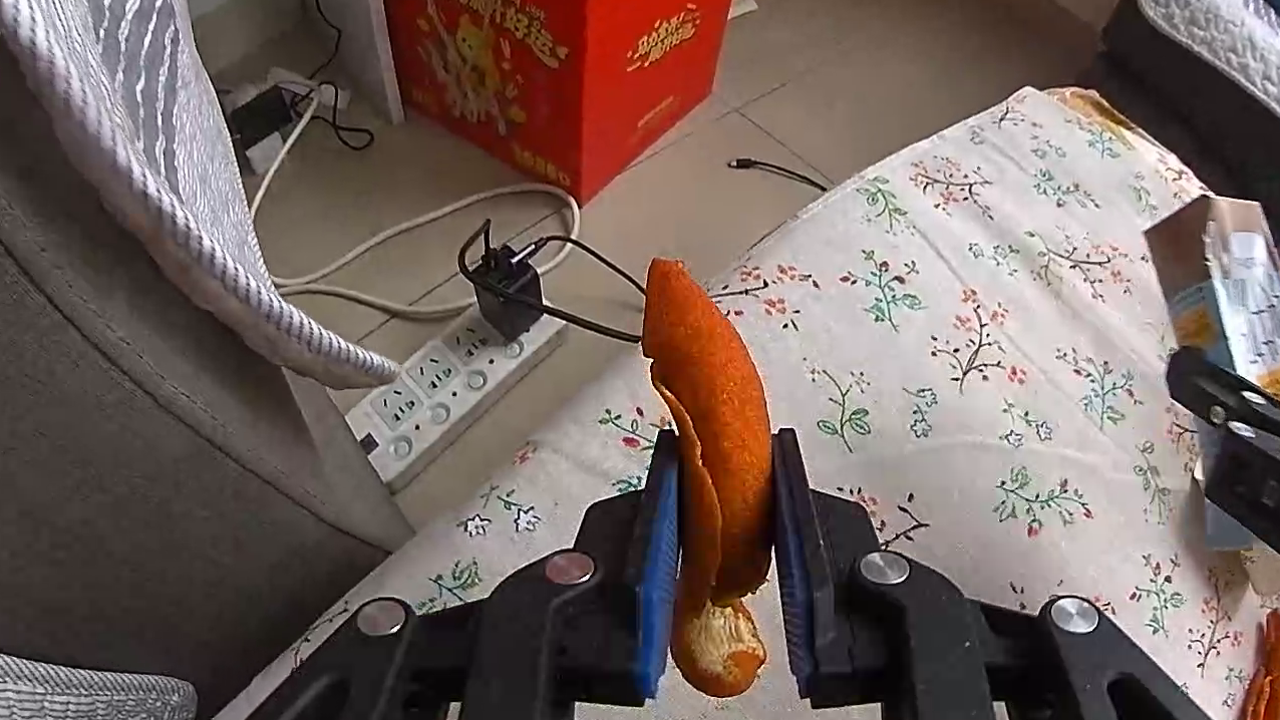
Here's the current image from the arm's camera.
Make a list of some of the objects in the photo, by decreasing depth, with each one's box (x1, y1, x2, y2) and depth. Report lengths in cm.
- black power adapter: [226, 87, 294, 173]; 52.2 cm
- black power adapter: [468, 243, 544, 342]; 42.9 cm
- white power strip: [347, 307, 567, 491]; 41.8 cm

